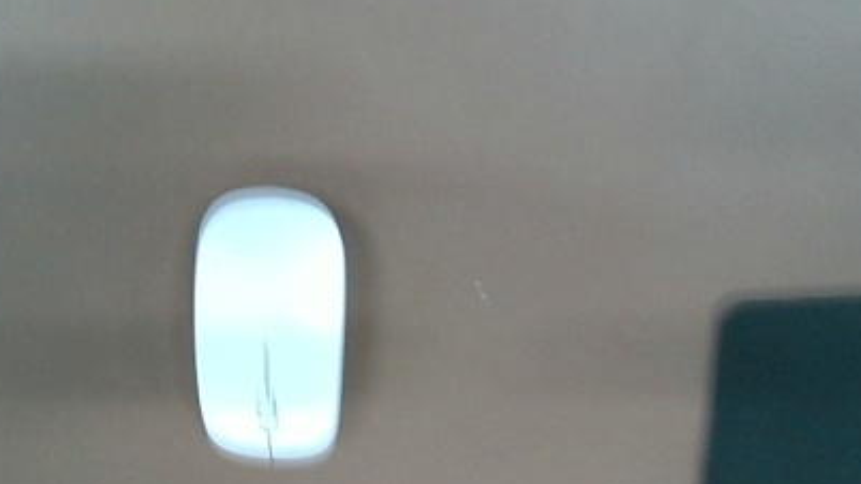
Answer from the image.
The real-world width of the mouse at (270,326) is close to 60 millimeters.
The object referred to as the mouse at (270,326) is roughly 115 millimeters long.
